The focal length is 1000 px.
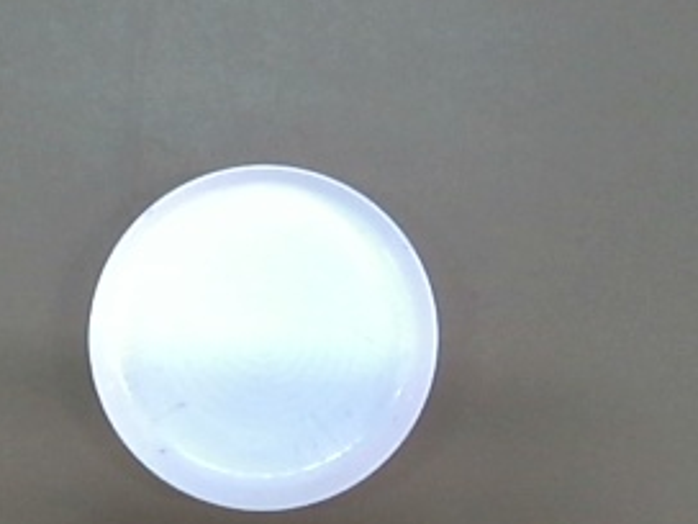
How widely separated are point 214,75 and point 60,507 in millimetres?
251

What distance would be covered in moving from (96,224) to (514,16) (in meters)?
0.245

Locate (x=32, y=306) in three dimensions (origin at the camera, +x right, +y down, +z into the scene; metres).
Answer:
(-0.173, 0.024, 0.525)

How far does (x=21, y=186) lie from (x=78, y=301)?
6.8 cm

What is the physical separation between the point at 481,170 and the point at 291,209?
0.339 feet

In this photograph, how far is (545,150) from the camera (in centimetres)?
55.1

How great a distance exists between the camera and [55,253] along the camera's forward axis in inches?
20.67

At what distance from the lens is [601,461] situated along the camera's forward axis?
0.567 m

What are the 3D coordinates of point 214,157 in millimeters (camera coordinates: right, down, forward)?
(-73, -55, 532)

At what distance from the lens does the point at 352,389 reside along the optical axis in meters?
0.546

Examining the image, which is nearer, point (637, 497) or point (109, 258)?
point (109, 258)

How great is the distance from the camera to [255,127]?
53.3 cm

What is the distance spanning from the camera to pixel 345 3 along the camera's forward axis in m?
0.534

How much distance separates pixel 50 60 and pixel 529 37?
25.1 cm

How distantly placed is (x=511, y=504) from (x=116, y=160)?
0.290 metres

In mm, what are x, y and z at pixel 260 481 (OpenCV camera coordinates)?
(-49, 121, 539)

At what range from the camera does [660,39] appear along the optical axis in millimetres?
554

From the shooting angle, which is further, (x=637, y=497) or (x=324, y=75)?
(x=637, y=497)

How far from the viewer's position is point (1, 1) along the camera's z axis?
51.3 cm

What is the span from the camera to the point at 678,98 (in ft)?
1.828

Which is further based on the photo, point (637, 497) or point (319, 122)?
point (637, 497)
